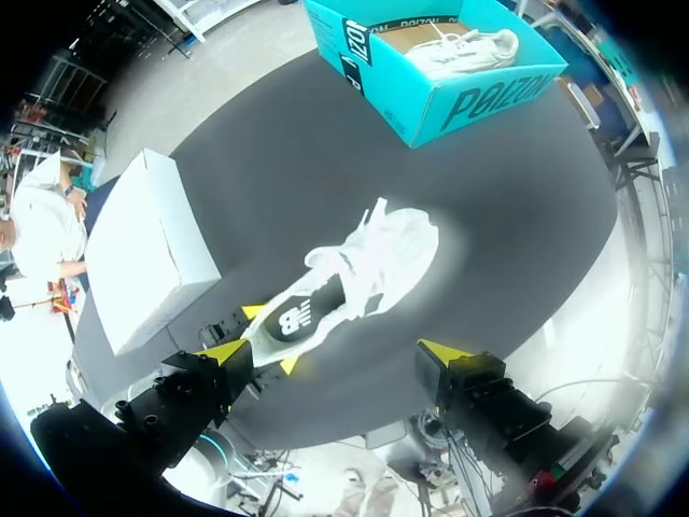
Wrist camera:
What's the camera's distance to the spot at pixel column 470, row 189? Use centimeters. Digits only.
29.9
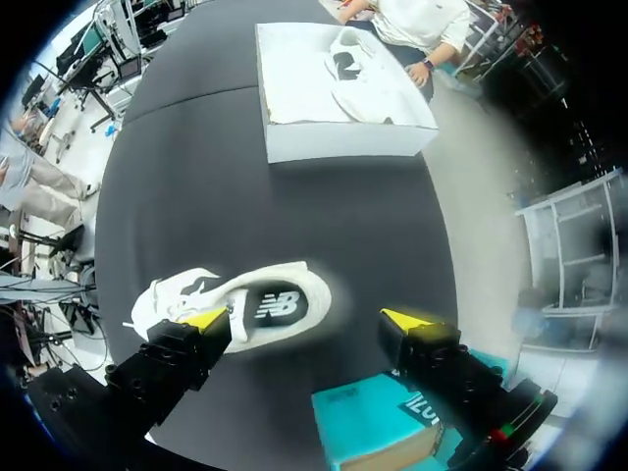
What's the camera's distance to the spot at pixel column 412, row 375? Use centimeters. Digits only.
6.3
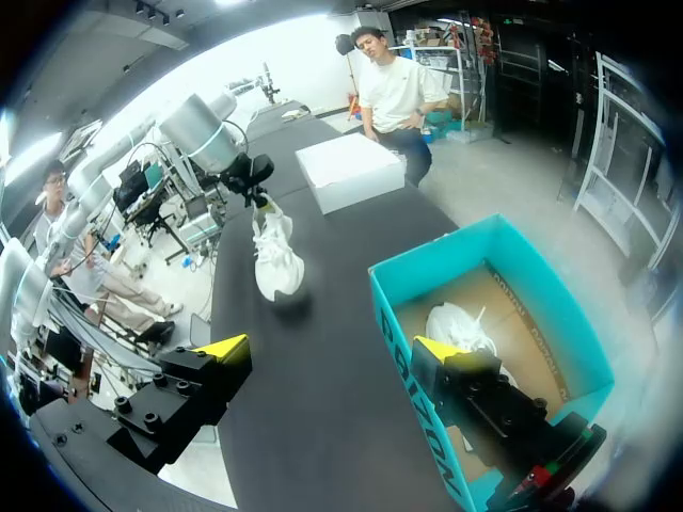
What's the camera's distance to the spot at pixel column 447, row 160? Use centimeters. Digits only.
219.1
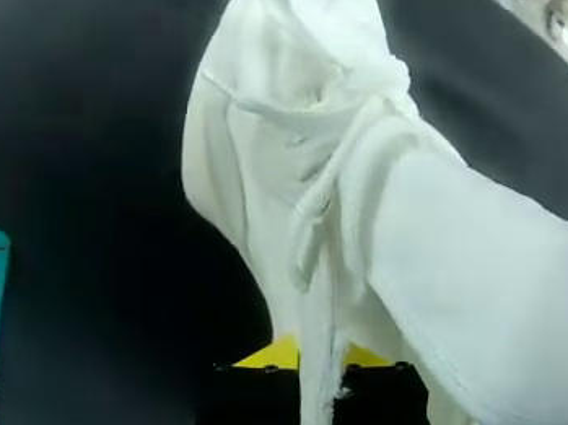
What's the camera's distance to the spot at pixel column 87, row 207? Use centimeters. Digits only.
21.4
